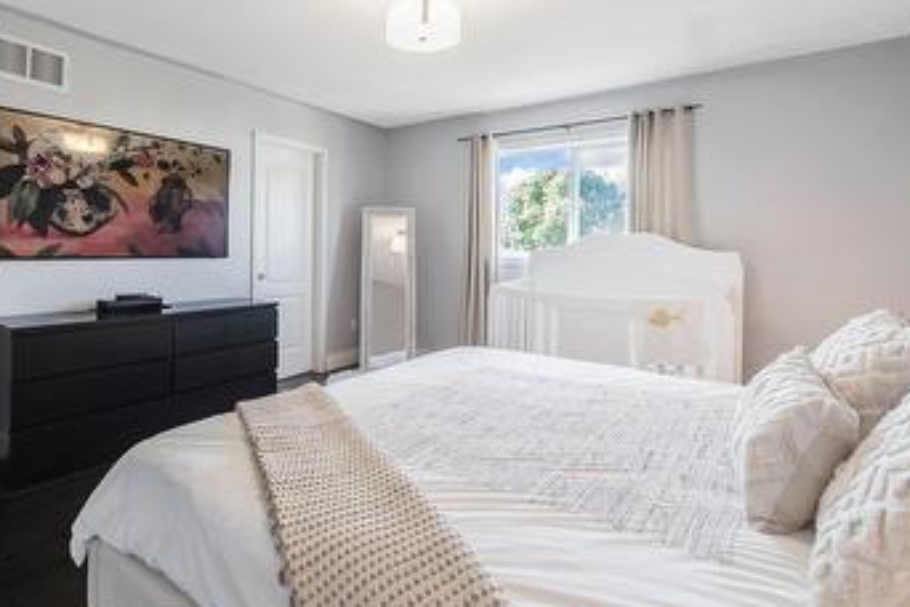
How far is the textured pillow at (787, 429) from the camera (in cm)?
109.6
